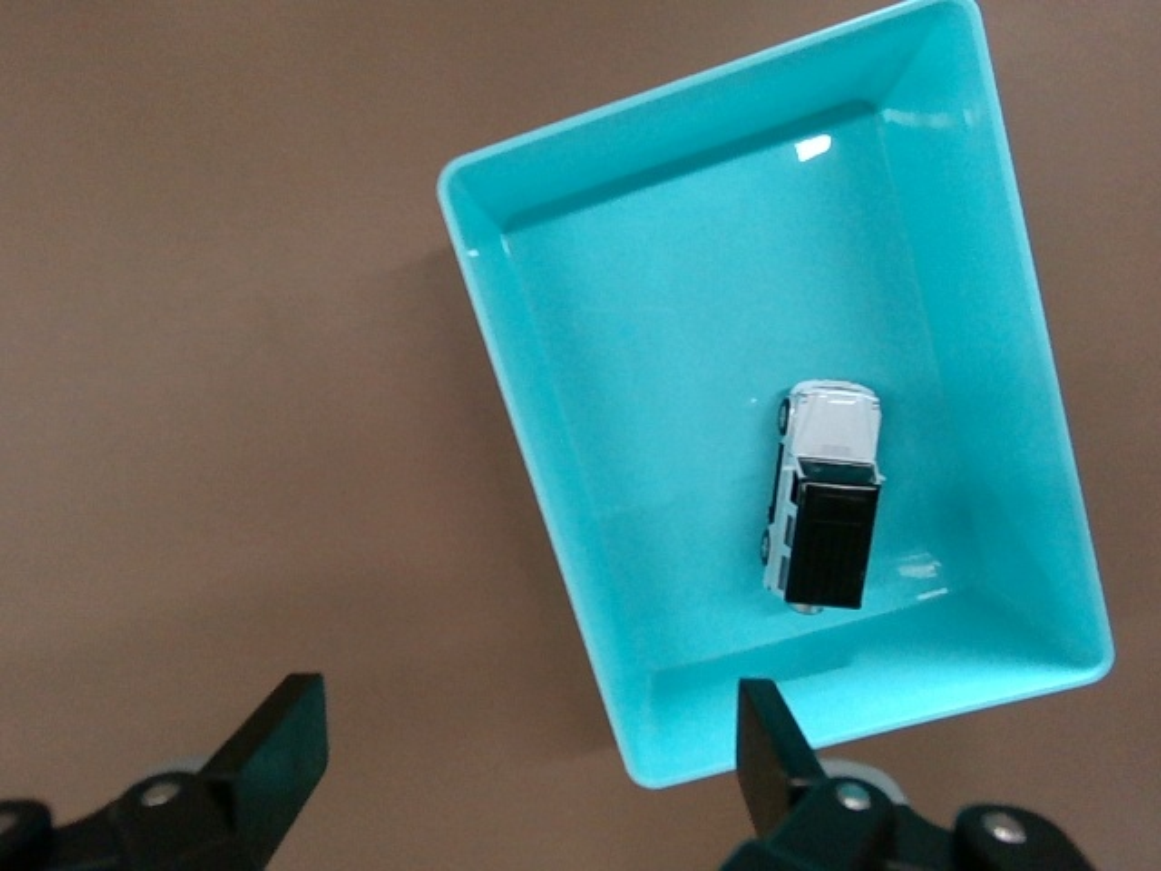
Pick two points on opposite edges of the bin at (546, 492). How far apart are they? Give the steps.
True size ≈ 32.0 cm
Edges: (701, 73), (863, 735)
Size in pixels = sqrt((863 - 701)^2 + (735 - 73)^2) = 682 px
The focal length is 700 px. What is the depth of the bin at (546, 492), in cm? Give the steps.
Depth = focal length * true size / size in pixels = 700 * 32.0 / 682 = 32.8 cm
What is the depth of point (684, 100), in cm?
31.6
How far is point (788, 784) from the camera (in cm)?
11.3
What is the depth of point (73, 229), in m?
0.429
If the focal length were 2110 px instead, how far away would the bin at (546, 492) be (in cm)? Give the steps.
Depth = focal length * true size / size in pixels = 2110 * 32.0 / 682 = 99.0 cm
